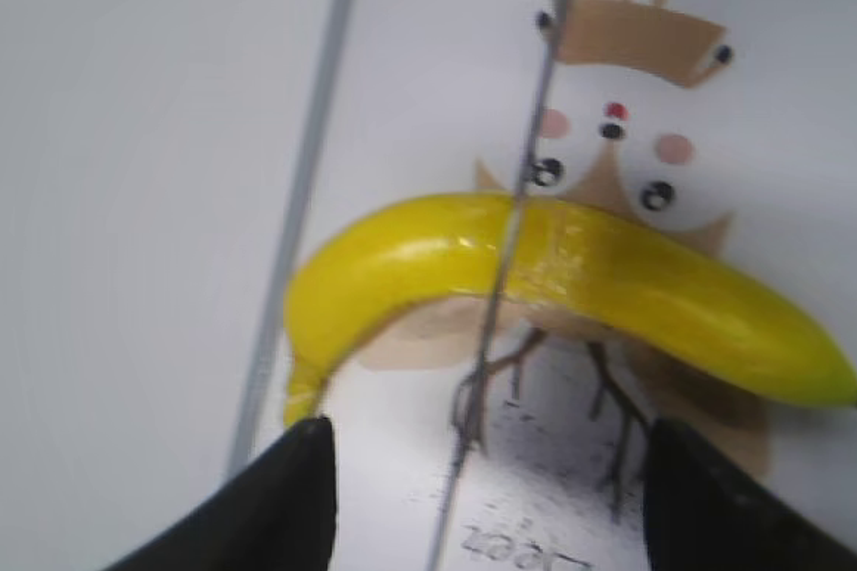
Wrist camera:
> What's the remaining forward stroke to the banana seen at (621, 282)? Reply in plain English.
The axial distance from the jaws to the banana seen at (621, 282) is 4.2 inches.
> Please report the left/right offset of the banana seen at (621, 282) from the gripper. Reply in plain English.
Seen from the wrist camera, the banana seen at (621, 282) is offset from the fingertips by 1.6 inches right.
